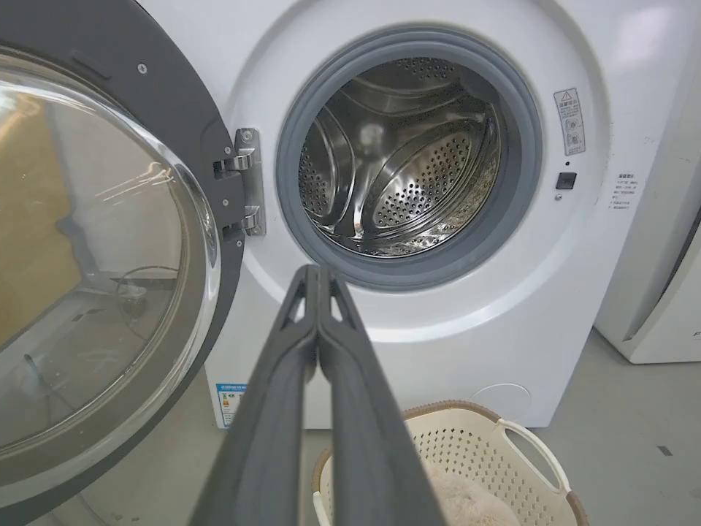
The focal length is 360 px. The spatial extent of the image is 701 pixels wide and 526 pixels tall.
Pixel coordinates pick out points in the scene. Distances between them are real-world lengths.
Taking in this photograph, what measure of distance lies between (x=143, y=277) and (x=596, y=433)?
824 mm

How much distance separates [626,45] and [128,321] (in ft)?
1.926

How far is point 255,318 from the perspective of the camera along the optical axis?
0.522 metres

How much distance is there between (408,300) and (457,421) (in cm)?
20.4

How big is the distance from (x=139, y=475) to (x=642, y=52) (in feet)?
3.056

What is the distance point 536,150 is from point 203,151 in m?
0.394

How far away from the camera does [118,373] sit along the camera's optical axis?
0.320m

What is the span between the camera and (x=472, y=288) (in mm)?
541

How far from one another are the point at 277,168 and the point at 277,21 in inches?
6.34

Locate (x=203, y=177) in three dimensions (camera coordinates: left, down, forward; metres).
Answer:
(0.151, -0.087, 0.351)

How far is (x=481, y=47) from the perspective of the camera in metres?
0.392

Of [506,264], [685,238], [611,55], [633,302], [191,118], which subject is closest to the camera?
[191,118]

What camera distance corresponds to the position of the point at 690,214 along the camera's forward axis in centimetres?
70.3

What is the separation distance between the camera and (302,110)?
41.5 centimetres

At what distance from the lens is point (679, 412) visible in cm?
74.5

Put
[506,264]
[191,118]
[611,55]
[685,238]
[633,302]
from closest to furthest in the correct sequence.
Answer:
[191,118]
[611,55]
[506,264]
[685,238]
[633,302]

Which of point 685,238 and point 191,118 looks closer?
point 191,118

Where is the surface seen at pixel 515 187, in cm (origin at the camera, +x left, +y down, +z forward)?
(-21.4, -9.9, 47.6)

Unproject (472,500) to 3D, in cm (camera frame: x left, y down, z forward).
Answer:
(-13.4, 26.3, 40.2)

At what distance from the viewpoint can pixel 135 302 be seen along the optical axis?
310mm

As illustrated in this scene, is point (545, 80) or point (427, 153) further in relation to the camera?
point (427, 153)

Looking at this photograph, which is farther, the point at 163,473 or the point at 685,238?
the point at 685,238

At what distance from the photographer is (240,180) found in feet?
1.306
